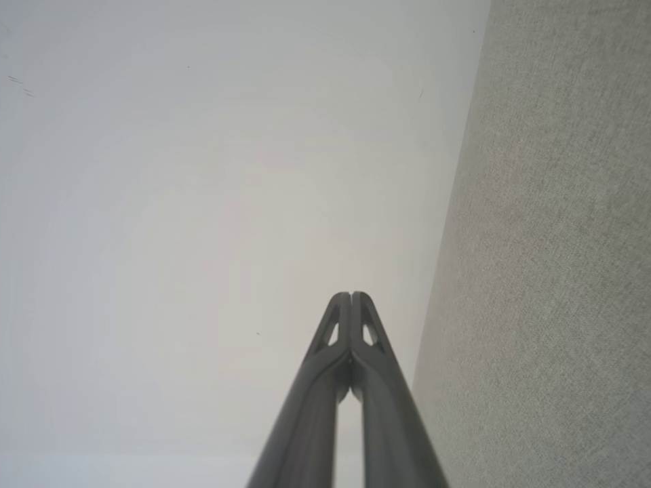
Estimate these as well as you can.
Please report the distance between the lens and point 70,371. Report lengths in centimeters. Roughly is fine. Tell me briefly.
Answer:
Somewhere near 70 cm.
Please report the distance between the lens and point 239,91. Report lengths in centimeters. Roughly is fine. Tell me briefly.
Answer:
Somewhere near 49 cm.
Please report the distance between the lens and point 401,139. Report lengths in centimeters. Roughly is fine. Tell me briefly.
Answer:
Somewhere near 52 cm.
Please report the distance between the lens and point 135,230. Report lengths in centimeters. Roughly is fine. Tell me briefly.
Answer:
Somewhere near 57 cm.
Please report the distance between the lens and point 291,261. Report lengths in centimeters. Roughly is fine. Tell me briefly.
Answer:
Somewhere near 60 cm.
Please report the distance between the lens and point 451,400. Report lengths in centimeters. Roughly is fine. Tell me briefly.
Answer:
Somewhere near 35 cm.
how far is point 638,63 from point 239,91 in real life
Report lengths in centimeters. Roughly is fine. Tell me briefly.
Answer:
Close to 47 cm.
